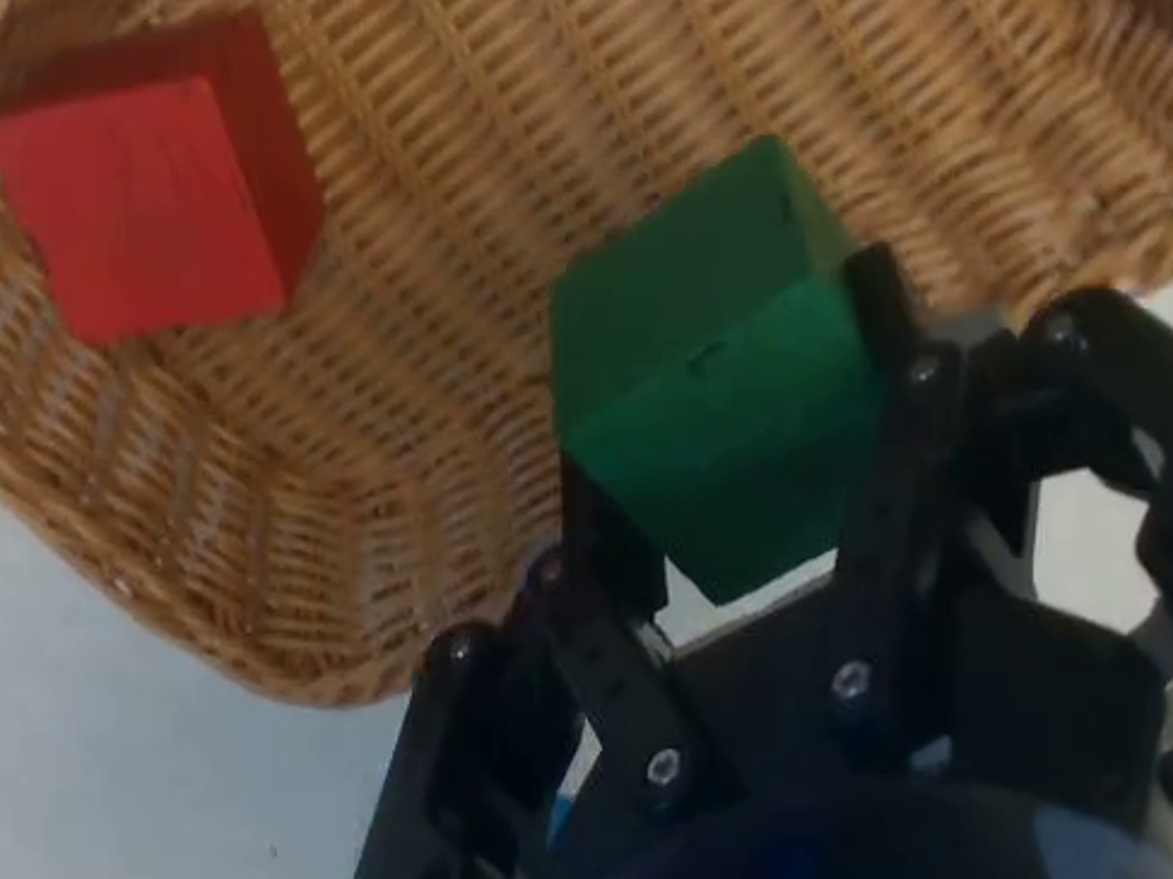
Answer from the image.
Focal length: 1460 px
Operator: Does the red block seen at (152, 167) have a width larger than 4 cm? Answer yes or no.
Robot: yes
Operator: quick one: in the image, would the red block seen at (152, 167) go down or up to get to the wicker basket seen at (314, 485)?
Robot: down
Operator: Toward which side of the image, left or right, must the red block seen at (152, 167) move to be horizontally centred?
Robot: right
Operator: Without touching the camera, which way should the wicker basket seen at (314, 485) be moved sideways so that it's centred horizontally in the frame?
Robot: right
